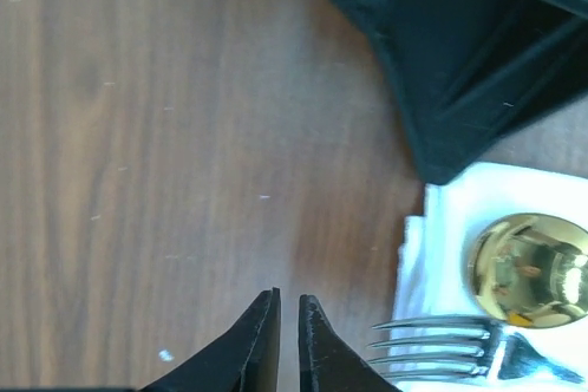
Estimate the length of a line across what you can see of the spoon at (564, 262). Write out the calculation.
Real size ≈ 3.5 cm
Endpoints: (554, 216), (577, 318)
Apparent size = √((577 - 554)² + (318 - 216)²) = 105 px
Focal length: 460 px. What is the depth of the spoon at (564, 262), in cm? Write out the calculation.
Distance = focal length · real size / apparent size = 460 · 3.5 / 105 = 15.3 cm
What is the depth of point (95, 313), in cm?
21.0
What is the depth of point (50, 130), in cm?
19.4
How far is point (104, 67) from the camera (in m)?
0.185
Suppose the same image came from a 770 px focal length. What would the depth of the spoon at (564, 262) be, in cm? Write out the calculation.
Distance = focal length · real size / apparent size = 770 · 3.5 / 105 = 25.7 cm
